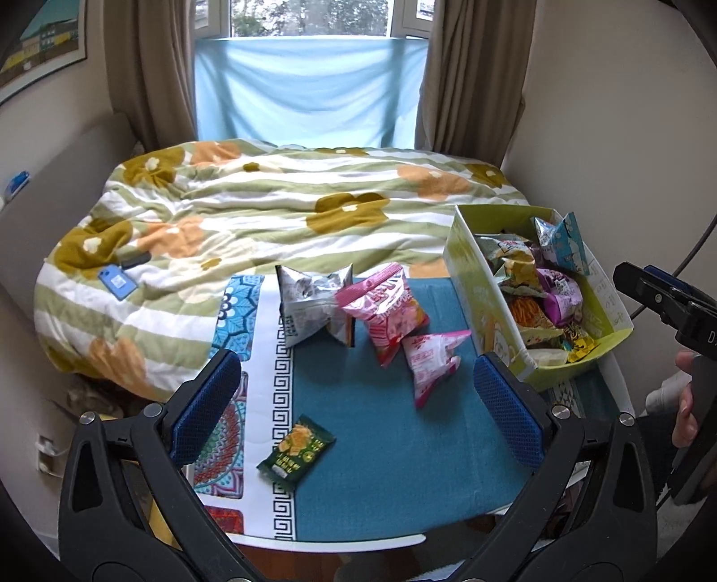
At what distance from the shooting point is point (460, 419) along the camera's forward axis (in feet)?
1.118

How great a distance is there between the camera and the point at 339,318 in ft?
1.247

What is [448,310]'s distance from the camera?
0.473m

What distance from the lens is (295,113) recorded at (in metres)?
1.260

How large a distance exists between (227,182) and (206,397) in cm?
110.5

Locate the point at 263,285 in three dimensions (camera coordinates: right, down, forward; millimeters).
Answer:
(-173, 19, 482)

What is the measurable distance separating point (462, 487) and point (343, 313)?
0.304m

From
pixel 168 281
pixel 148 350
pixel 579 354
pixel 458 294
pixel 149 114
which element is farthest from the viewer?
pixel 149 114

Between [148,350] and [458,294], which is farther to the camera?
[148,350]

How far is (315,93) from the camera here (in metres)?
1.200

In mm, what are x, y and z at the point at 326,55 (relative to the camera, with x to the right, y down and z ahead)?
(-158, -1103, 1052)

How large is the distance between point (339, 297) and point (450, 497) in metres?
0.324

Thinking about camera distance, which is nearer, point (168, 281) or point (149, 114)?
point (168, 281)

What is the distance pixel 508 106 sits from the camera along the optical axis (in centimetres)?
108.7

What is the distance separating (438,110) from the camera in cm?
114.6

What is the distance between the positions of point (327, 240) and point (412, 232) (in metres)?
0.277

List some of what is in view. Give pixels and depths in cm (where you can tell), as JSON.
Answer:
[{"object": "yellow-green box", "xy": [471, 287], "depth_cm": 42.7}, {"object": "green-striped flowered quilt", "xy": [278, 211], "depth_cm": 95.7}, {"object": "small pink bag", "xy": [433, 363], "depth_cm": 34.6}, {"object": "small dark green packet", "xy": [296, 448], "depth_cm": 29.8}, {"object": "teal-clothed table", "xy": [395, 448], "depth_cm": 31.3}, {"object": "blue tag", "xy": [118, 282]}]

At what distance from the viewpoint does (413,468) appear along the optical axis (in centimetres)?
29.3
